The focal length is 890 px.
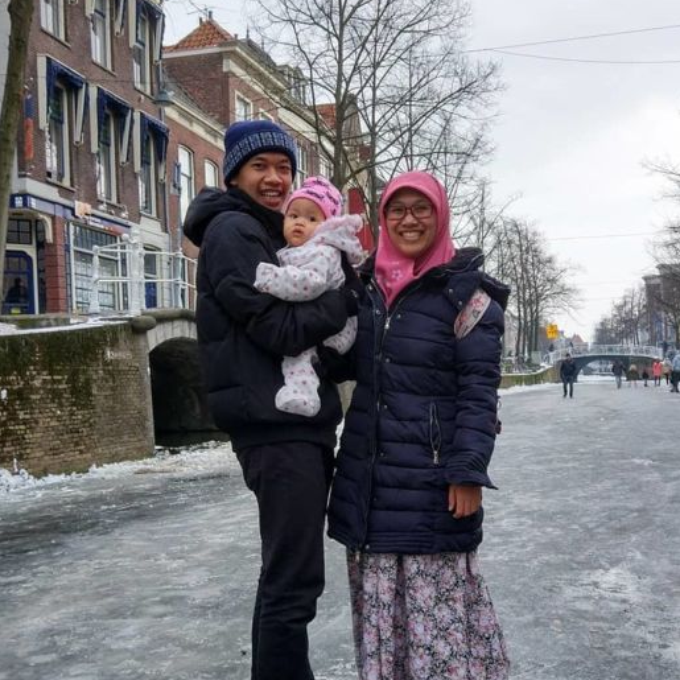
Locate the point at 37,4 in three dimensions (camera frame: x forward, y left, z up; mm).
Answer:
(20554, 6776, 7514)

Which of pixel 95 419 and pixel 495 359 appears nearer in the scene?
pixel 495 359

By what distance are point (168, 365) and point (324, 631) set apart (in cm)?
1697

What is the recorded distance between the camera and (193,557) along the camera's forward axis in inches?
237

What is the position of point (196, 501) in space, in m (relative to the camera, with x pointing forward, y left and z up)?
(9.00, 1.45, -1.62)

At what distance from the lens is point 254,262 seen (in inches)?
106

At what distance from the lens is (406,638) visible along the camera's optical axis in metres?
2.83

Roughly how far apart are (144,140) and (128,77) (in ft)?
6.15

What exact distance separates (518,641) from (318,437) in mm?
1788

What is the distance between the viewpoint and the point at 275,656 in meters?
2.67

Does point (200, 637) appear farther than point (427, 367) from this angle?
Yes

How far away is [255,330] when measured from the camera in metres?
2.62

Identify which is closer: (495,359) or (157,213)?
(495,359)

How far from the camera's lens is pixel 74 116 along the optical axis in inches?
871

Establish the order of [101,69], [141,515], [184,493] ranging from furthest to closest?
[101,69] > [184,493] > [141,515]

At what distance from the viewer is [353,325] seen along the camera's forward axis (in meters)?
2.89

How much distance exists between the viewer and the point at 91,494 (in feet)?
32.2

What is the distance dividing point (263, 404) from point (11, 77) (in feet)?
38.7

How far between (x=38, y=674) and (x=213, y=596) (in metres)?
1.29

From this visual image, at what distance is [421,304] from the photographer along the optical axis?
9.35ft

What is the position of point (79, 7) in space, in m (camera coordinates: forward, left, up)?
(22.68, 6.44, 8.24)

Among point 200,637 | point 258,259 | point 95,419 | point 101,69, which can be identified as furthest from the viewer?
point 101,69

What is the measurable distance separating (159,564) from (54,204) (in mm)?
16672
